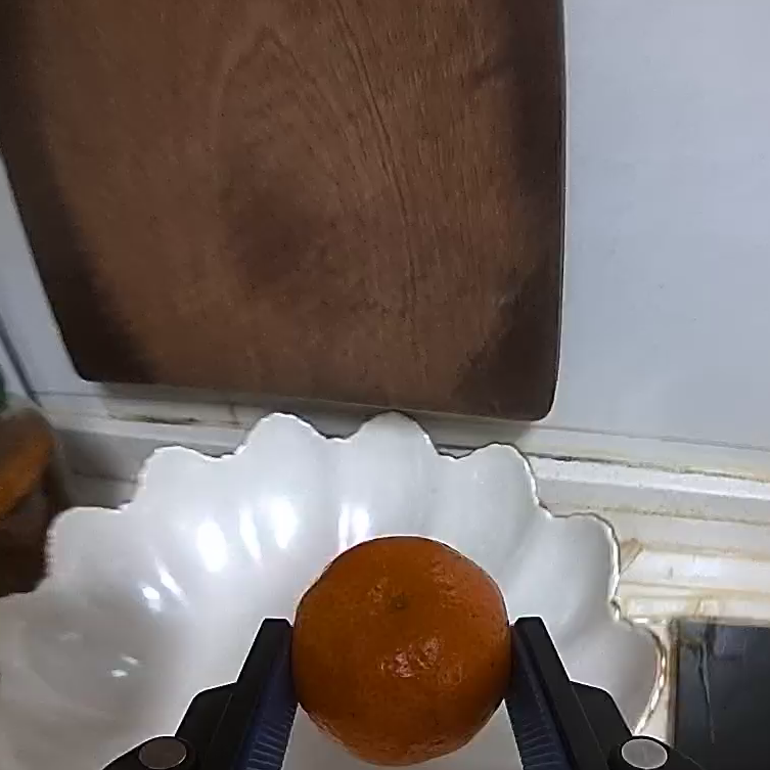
**Any idea how wide the orange is in cm? Reply in plain English.**
4.1 cm

**the depth at the orange in cm? Reply in plain English.**
Depth: 10.4 cm.

